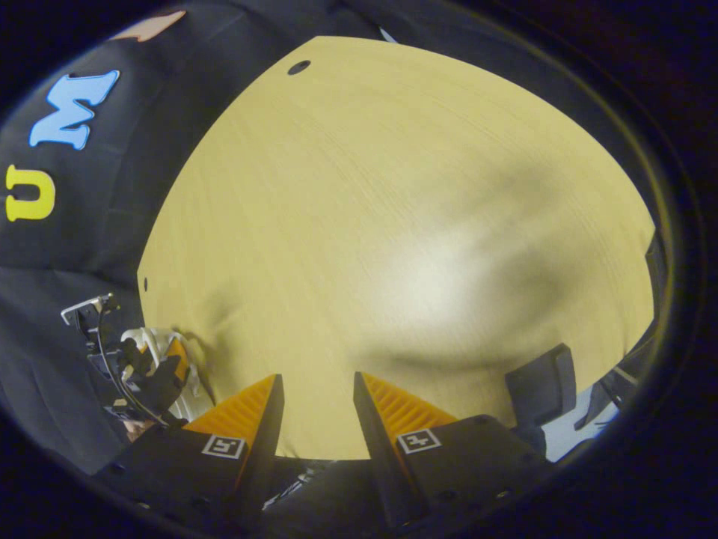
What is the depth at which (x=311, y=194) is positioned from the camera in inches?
10.23

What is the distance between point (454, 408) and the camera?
17.0cm

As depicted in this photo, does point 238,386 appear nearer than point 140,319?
Yes

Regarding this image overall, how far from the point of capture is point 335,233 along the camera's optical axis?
0.804 feet

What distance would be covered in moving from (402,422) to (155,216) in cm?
99.6

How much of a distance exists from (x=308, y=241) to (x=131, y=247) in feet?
3.293

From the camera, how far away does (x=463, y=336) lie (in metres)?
0.181

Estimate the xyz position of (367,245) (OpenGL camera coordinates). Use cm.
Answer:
(0.9, 2.6, -22.9)

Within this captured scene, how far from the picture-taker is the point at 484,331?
0.173 m

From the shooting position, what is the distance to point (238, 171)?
0.322 metres

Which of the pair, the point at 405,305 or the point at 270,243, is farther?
the point at 270,243

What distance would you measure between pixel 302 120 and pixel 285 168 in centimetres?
9.0

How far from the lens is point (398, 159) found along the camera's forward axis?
0.711ft

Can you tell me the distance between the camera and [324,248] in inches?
9.86

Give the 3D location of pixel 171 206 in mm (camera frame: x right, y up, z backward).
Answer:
(-461, 191, -445)

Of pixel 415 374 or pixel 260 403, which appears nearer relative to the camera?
pixel 260 403

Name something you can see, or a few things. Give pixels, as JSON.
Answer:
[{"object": "suitcase", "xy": [191, 374]}]

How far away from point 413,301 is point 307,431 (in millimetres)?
228
